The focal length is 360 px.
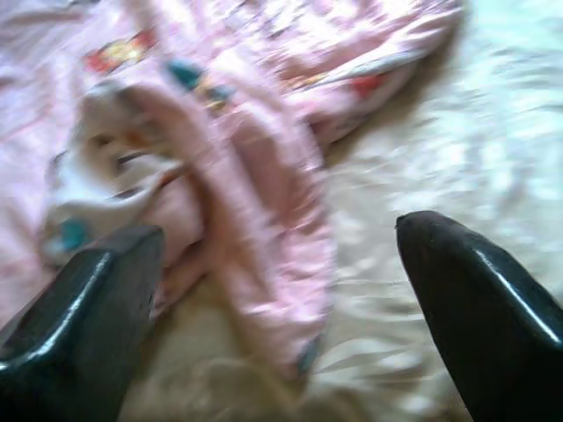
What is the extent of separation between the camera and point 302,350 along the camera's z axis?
0.862ft

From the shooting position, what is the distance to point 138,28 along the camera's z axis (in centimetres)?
49.2

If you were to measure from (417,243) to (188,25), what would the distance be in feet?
1.648

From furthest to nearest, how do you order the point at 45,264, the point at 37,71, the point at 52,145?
the point at 37,71, the point at 52,145, the point at 45,264

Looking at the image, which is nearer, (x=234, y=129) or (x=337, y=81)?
(x=234, y=129)

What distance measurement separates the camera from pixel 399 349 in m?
0.274

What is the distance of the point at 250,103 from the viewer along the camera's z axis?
0.318m

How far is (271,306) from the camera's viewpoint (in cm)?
26.9

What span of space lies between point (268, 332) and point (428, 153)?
0.256 m

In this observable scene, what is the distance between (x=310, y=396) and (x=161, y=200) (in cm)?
18.7

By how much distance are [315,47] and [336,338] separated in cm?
33.4

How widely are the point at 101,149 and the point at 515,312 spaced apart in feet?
0.946

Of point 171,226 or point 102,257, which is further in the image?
point 171,226

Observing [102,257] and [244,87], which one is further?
[244,87]

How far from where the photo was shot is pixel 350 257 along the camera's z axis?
31.5cm

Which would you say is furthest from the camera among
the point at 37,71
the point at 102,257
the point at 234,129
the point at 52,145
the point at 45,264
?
the point at 37,71

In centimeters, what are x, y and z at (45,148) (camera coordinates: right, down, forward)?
(-24.8, -6.2, 37.1)

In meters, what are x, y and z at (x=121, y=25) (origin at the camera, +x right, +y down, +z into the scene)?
(-0.224, -0.256, 0.497)

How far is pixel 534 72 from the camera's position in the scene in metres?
0.454

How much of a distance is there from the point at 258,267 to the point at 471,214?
0.699 ft

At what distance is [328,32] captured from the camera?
48.5 centimetres

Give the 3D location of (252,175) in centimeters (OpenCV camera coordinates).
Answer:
(-2.4, -2.7, 30.6)

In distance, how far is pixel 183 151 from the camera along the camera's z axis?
0.275 m
